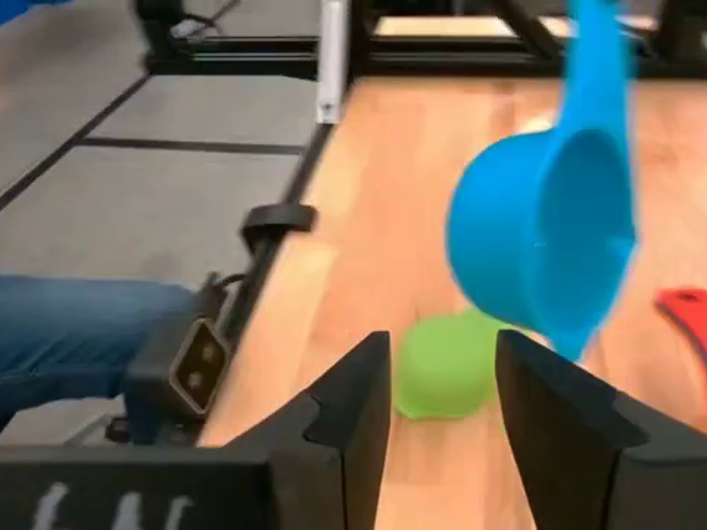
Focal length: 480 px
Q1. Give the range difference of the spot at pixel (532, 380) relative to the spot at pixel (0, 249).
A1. -167.7 cm

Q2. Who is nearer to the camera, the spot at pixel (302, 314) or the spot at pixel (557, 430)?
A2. the spot at pixel (557, 430)

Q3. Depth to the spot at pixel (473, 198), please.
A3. 14.6 cm

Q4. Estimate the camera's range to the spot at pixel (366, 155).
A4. 44.9 cm

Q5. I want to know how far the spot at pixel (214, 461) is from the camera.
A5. 3.6 cm

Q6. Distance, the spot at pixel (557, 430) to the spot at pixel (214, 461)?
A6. 5.6 cm

